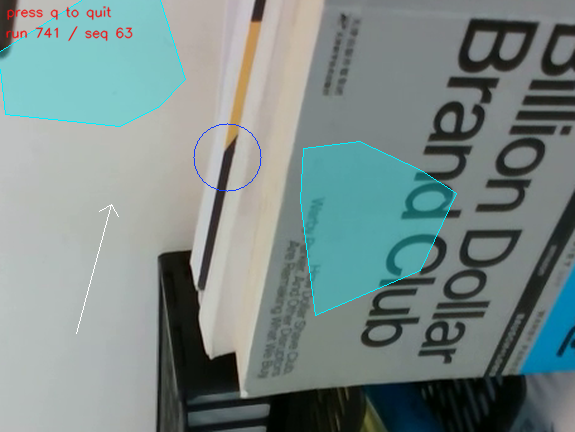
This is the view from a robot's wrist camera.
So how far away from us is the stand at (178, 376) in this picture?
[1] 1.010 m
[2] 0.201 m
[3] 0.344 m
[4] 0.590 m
[3] 0.344 m
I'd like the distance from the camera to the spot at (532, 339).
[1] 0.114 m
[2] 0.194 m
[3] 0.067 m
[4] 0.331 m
[4] 0.331 m
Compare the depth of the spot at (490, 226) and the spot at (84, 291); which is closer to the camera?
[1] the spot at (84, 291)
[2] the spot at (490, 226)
[2] the spot at (490, 226)
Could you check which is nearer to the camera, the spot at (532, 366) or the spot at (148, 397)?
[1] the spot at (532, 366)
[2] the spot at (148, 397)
[1] the spot at (532, 366)
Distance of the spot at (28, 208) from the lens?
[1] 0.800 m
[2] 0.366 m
[2] 0.366 m
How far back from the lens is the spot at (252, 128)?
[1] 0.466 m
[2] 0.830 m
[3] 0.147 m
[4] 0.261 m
[4] 0.261 m
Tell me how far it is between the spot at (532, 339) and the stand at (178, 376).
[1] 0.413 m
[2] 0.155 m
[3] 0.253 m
[2] 0.155 m
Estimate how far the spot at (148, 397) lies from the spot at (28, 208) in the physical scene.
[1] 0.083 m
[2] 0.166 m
[2] 0.166 m
